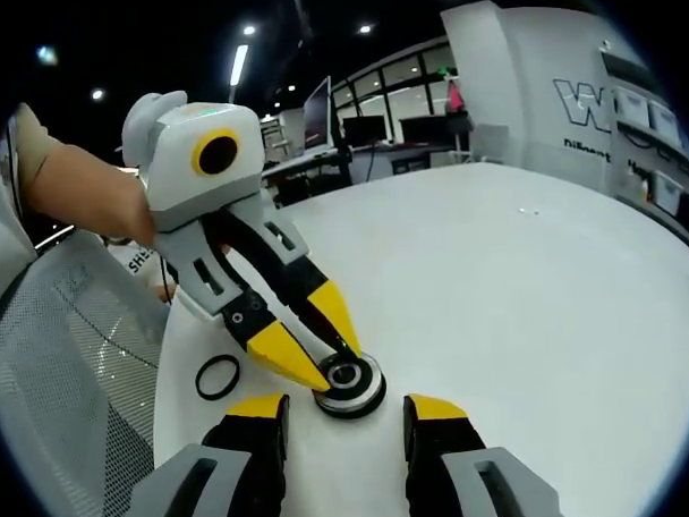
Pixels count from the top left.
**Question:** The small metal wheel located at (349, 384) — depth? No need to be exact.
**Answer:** The camera is 116 mm from the small metal wheel located at (349, 384).

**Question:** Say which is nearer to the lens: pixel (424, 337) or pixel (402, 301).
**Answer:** Pixel (424, 337) is closest.

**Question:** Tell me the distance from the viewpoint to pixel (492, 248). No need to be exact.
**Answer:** About 251 mm.

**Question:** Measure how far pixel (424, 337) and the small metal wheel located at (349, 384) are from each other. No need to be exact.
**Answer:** 73 mm

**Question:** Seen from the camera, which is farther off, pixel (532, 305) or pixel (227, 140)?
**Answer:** Pixel (532, 305).

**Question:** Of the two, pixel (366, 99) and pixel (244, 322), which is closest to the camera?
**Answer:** Pixel (244, 322).

